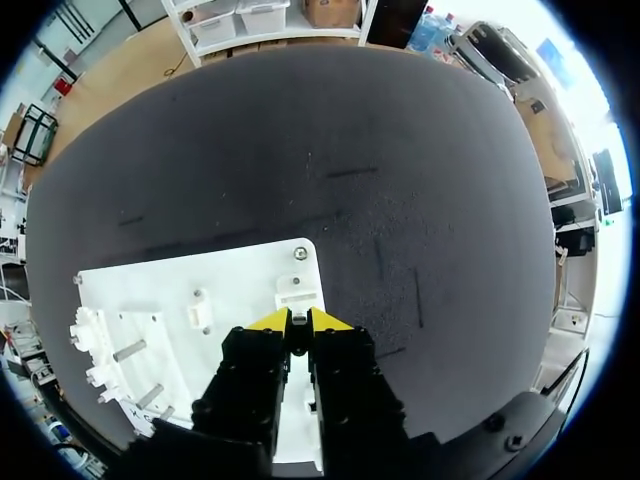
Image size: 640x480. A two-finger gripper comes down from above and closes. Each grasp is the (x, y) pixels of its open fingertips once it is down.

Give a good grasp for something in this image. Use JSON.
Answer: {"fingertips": [[183, 311], [220, 312]]}

